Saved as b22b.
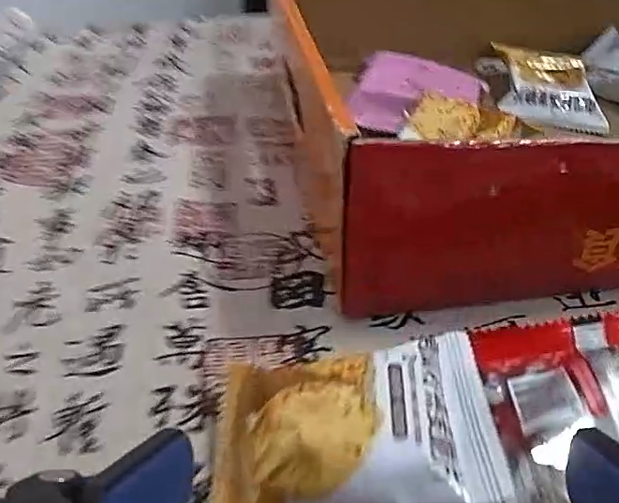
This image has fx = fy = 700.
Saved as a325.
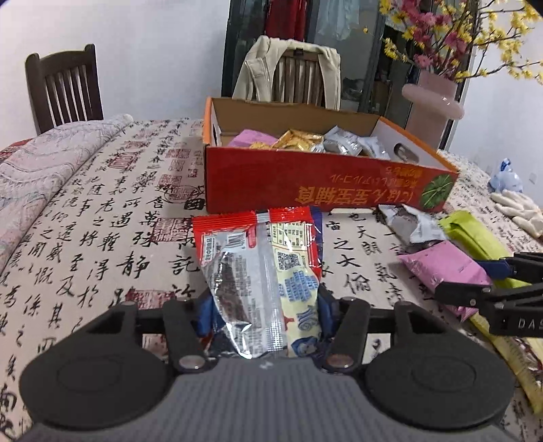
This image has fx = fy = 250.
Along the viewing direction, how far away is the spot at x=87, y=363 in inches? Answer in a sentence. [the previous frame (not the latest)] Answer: In camera coordinates, the spot at x=87, y=363 has a depth of 8.7 in.
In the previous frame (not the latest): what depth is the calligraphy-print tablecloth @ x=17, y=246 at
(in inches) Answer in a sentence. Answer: Seen from the camera, the calligraphy-print tablecloth @ x=17, y=246 lies at a depth of 10.7 in.
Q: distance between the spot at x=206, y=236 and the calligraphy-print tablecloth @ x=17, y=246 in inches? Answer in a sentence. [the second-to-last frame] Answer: The estimated distance from the calligraphy-print tablecloth @ x=17, y=246 to the spot at x=206, y=236 is 3.1 in.
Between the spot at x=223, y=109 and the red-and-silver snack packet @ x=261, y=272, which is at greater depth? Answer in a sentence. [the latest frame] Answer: From the camera's viewpoint, the farther of the spot at x=223, y=109 and the red-and-silver snack packet @ x=261, y=272 is the spot at x=223, y=109.
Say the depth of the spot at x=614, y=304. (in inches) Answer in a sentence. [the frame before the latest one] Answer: Looking through the camera, the spot at x=614, y=304 is about 9.8 in away.
